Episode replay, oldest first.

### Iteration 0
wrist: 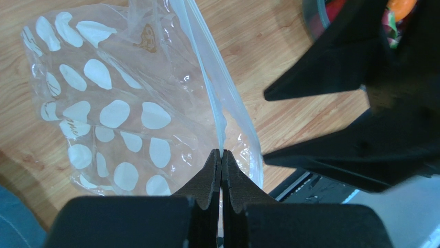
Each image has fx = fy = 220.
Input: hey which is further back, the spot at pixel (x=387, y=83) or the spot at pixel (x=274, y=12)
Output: the spot at pixel (x=274, y=12)
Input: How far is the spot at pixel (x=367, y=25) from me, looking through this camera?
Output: 128 millimetres
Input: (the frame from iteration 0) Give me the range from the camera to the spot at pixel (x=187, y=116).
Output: 324 millimetres
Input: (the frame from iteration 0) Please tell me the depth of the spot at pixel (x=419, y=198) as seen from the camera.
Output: 638 millimetres

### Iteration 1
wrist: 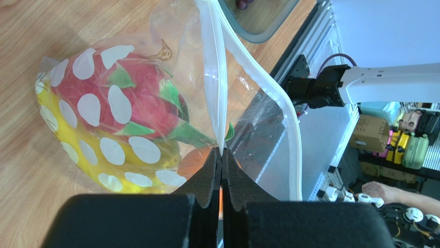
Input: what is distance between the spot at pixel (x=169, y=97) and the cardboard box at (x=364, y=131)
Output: 3530 millimetres
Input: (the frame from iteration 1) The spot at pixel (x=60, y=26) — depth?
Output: 252 millimetres

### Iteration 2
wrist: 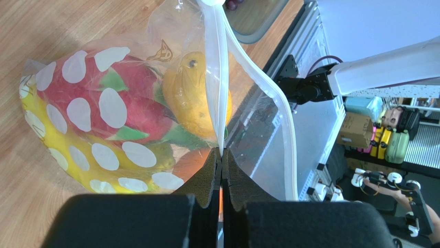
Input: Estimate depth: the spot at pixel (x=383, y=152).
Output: 3476 millimetres
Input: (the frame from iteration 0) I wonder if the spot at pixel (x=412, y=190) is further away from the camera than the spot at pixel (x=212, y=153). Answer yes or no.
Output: yes
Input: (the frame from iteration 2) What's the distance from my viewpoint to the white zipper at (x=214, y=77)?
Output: 123 millimetres
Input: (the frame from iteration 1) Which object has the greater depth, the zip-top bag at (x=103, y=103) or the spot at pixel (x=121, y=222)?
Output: the zip-top bag at (x=103, y=103)
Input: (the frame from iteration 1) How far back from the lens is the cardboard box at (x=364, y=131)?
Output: 3068 millimetres
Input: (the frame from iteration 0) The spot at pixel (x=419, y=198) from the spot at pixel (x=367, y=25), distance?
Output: 752 millimetres
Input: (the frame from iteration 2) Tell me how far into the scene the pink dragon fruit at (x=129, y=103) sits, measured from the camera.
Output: 171 millimetres
